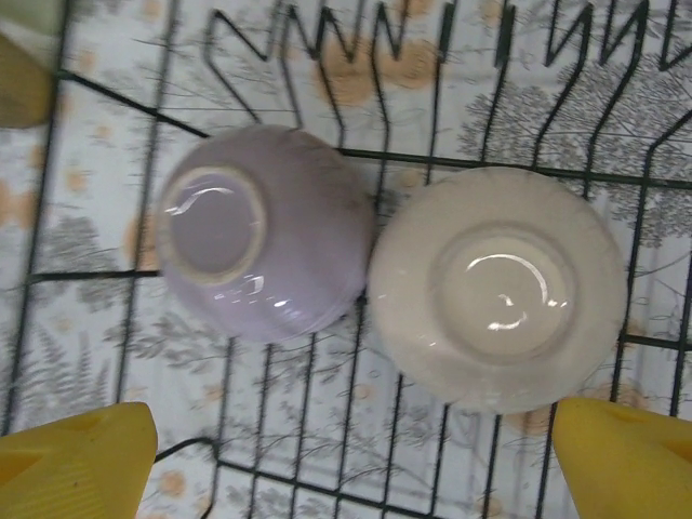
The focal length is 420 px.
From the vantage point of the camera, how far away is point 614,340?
0.161m

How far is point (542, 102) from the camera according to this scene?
234 mm

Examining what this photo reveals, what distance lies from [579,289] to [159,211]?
173mm

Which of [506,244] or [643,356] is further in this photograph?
[643,356]

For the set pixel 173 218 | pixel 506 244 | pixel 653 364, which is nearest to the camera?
pixel 506 244

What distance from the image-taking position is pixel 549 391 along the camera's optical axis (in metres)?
0.152

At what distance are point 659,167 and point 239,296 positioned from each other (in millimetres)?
223

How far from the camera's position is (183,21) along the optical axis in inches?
11.32

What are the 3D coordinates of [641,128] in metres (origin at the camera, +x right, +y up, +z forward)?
(0.156, 0.070, 0.222)

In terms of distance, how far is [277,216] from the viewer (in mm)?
171

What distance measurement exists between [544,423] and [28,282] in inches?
10.07

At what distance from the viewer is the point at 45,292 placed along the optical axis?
1.008ft

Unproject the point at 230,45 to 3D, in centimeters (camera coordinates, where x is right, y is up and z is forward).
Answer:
(-7.9, 14.2, 27.9)

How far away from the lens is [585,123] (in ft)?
0.749

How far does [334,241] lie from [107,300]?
0.657ft

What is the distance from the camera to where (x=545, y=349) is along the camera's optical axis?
14.6 centimetres

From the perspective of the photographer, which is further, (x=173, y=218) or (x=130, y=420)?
(x=173, y=218)
